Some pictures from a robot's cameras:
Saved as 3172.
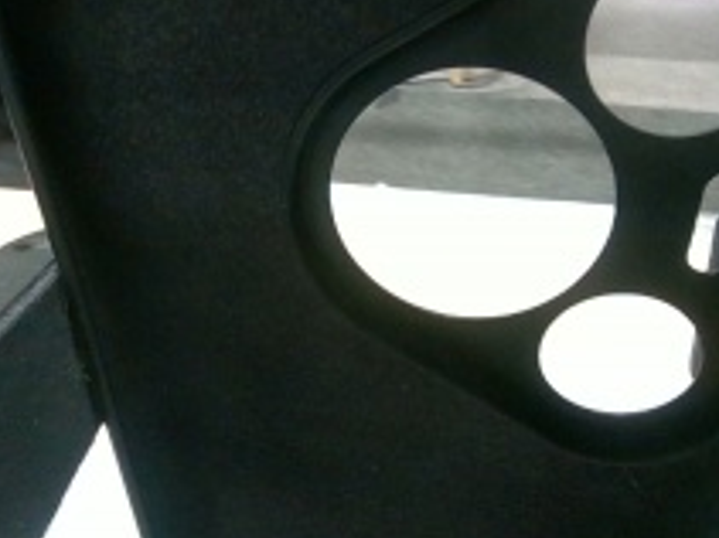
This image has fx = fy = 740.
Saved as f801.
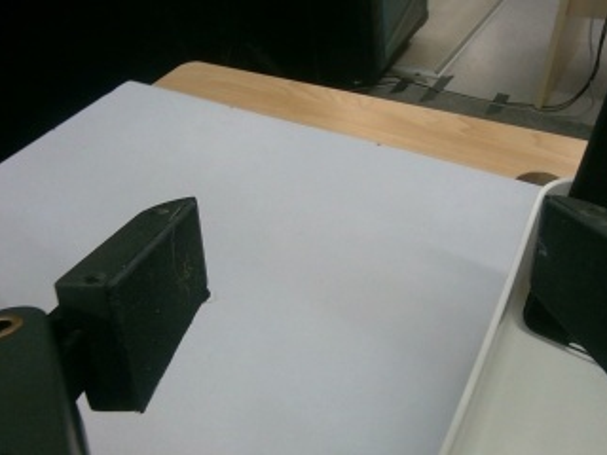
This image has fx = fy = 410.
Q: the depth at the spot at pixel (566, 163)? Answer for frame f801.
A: Approximately 36.5cm.
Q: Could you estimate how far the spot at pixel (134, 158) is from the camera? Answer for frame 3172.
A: Depth: 7.0cm.
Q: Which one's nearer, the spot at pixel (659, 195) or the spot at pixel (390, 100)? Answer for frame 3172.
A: The spot at pixel (659, 195) sits closer.
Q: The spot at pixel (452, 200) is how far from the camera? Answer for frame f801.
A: I'd say 33.7cm.
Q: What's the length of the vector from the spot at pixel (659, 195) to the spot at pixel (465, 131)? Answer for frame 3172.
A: I'd say 143.1cm.
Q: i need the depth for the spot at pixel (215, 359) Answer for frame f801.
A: 28.8cm, roughly.
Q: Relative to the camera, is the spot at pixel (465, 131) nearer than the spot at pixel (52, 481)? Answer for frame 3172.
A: No.
